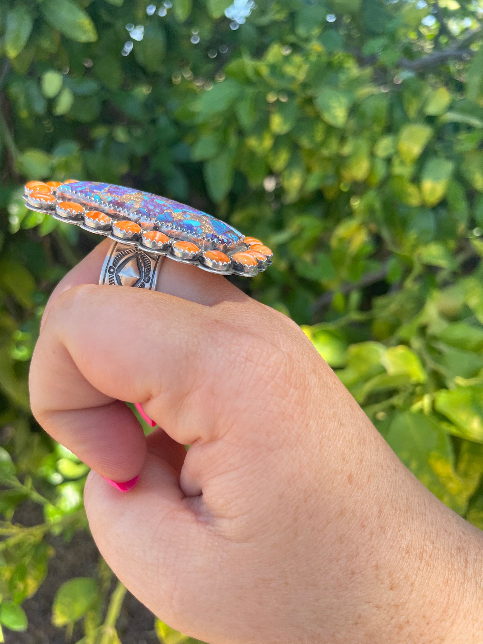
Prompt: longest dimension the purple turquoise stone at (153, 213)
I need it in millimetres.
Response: 49

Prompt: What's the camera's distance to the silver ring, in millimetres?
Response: 163

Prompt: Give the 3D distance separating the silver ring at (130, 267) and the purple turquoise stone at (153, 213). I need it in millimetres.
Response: 15

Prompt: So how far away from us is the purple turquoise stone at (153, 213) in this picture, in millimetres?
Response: 164

